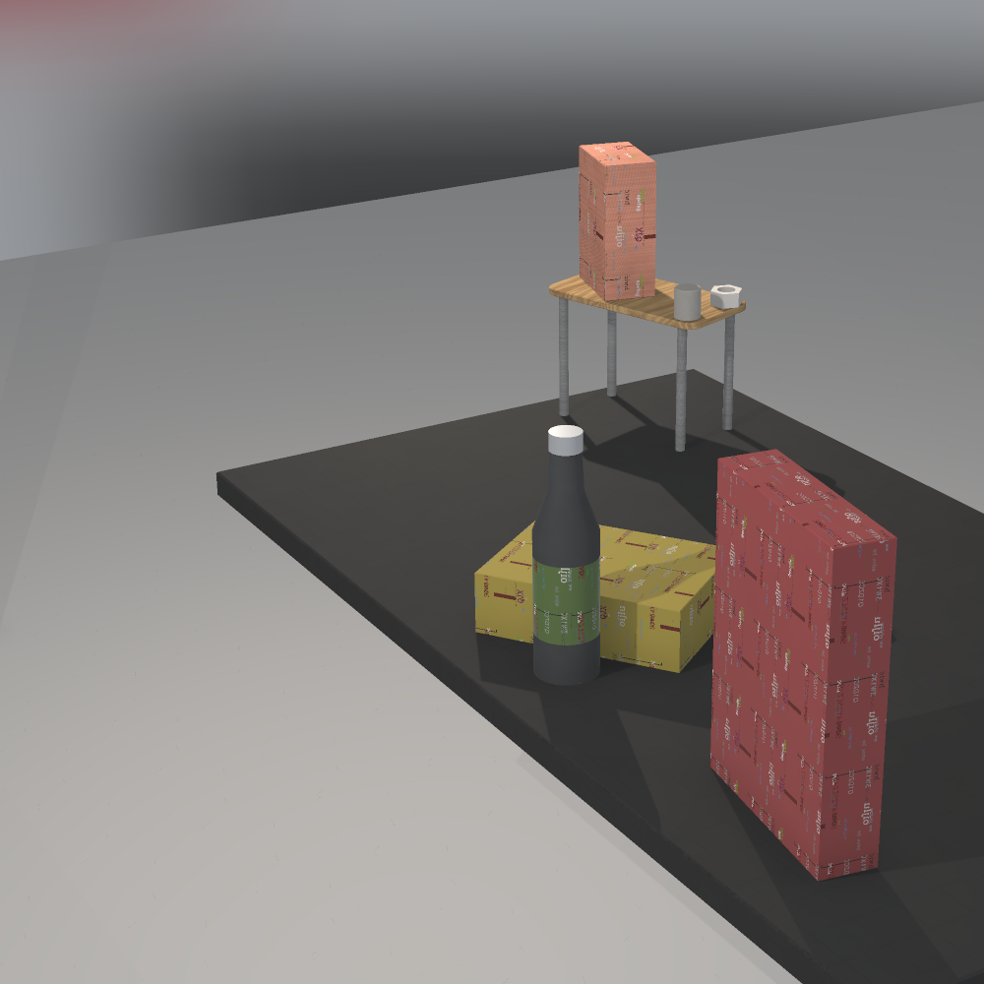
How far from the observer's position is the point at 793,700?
1.643 metres

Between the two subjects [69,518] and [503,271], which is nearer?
[69,518]

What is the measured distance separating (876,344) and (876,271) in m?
0.622

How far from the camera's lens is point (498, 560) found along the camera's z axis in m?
2.050

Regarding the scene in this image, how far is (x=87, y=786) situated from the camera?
3.483 metres

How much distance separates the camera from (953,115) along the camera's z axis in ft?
25.043

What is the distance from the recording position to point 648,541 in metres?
2.083

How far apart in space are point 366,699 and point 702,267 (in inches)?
102.59

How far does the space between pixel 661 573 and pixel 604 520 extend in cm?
27.8

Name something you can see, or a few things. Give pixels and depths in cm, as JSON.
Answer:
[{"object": "box", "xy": [634, 596], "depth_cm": 197.2}]

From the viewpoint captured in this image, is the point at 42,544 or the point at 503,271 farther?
the point at 503,271

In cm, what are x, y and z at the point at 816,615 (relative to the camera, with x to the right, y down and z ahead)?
(23.5, 8.9, 158.6)

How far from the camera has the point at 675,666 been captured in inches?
77.39

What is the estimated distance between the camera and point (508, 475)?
240.5 cm

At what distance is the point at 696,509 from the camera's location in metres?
2.311

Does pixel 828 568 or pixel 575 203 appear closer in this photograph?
pixel 828 568

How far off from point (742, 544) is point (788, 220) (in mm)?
4870

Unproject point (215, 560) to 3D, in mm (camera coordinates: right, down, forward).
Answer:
(-541, 134, 4278)
